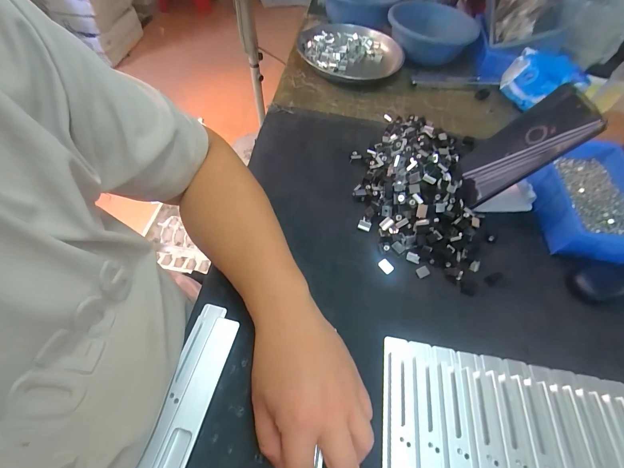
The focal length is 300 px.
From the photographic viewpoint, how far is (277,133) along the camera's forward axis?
1.690ft

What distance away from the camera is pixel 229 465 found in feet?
0.838

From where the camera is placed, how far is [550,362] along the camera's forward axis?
1.061ft

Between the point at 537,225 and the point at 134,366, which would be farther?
the point at 537,225

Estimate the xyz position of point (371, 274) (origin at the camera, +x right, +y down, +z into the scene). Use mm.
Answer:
(75, 50, 372)

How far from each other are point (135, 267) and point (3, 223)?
117 mm

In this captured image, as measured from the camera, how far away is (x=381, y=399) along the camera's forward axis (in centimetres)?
28.5

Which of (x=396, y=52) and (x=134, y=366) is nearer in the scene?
(x=134, y=366)

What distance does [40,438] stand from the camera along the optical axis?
0.194 m

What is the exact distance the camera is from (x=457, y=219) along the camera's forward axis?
0.402 meters

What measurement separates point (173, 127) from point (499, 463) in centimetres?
42.8

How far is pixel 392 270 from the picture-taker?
371 mm

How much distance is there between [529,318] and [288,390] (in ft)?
1.001

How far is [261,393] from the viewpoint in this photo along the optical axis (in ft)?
0.807

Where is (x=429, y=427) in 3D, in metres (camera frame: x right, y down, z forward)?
(0.108, 0.177, 0.270)

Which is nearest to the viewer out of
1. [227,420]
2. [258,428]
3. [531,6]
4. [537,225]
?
[258,428]

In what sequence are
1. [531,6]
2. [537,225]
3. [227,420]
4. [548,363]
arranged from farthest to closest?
[531,6] → [537,225] → [548,363] → [227,420]

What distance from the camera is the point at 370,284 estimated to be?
1.202 ft

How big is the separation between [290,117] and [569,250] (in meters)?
0.473

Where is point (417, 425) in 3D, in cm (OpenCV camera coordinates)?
(9.6, 17.6, 27.0)

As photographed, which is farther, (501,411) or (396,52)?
(396,52)

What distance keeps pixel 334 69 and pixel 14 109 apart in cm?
59.0

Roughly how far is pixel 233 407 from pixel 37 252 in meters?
0.204
